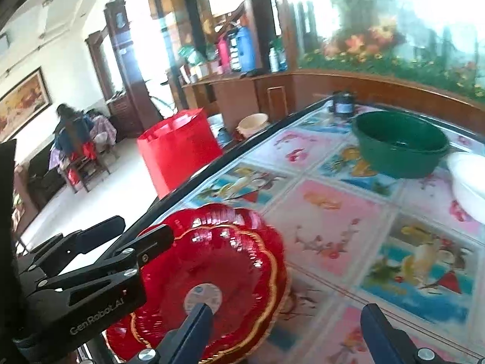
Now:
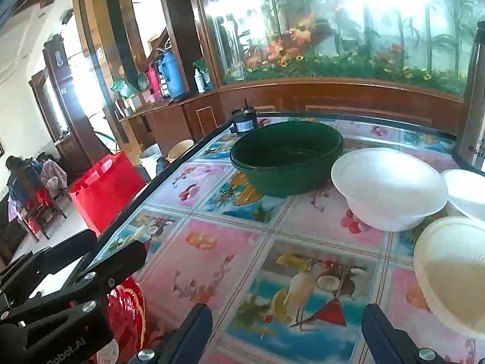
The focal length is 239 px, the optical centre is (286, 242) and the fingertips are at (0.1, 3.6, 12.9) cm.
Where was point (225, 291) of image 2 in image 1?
[356, 249]
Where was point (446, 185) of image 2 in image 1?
out of view
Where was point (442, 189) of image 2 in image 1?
out of view
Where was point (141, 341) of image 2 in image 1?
[270, 287]
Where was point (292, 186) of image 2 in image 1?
[410, 169]
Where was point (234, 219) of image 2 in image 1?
[354, 187]
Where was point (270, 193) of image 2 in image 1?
[386, 171]
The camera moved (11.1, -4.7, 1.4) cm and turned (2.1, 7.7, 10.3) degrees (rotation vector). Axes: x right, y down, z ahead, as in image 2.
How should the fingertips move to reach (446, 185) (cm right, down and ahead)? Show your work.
Same point in image 1: out of view, so can't triangulate
Depth by eye ≈ 24.4 cm
Right of the camera ≈ 20.1 cm
Down from the camera ≈ -7.2 cm
From the fingertips = (right, down, depth) - fingertips = (20.1, -7.2, 24.4) - (0.1, 3.6, 12.9) = (20.0, -10.8, 11.5) cm
Would the fingertips close on that exact spot? no
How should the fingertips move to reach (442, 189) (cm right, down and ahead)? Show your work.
Same point in image 1: out of view, so can't triangulate
Depth by eye ≈ 24.3 cm
Right of the camera ≈ 19.3 cm
Down from the camera ≈ -6.5 cm
From the fingertips = (right, down, depth) - fingertips = (19.3, -6.5, 24.3) - (0.1, 3.6, 12.9) = (19.2, -10.1, 11.4) cm
Would the fingertips close on that exact spot? no
